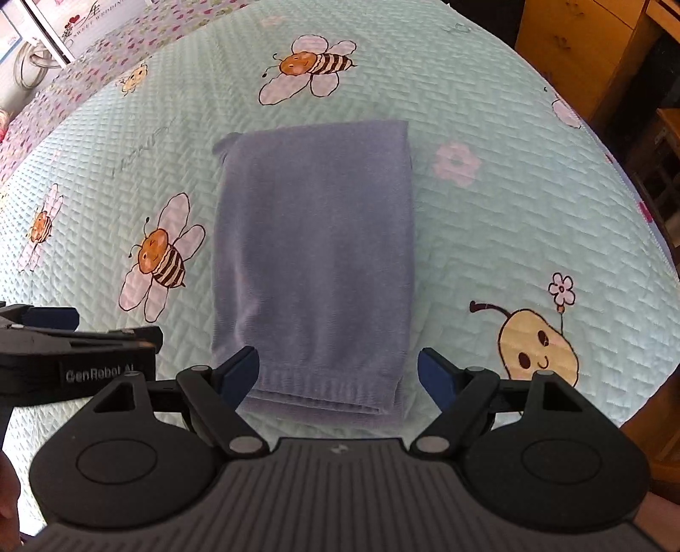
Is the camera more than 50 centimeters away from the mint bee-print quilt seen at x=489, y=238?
nope
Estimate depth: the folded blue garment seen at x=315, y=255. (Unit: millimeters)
276 millimeters
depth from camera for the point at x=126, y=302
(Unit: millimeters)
308 millimeters
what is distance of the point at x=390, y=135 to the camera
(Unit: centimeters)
30 centimeters
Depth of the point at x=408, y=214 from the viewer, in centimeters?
27 centimeters
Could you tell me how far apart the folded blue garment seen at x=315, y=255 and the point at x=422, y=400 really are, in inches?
6 inches
